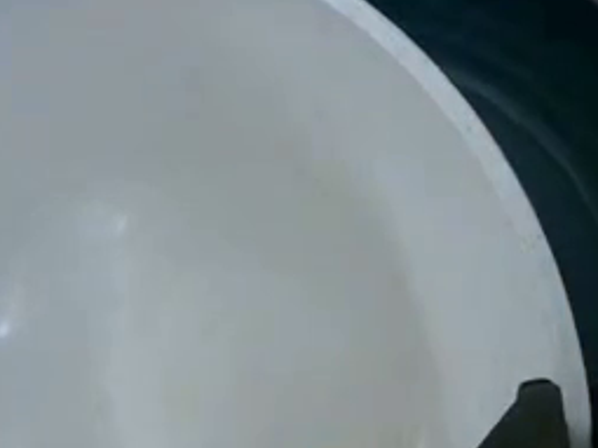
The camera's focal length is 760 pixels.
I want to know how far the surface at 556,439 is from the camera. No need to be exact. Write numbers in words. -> Eight centimetres.
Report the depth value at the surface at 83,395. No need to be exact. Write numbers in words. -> Sixteen centimetres.
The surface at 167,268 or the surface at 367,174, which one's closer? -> The surface at 367,174.
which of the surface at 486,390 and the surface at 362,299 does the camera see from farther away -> The surface at 362,299.
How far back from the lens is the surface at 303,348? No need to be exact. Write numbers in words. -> Fourteen centimetres.
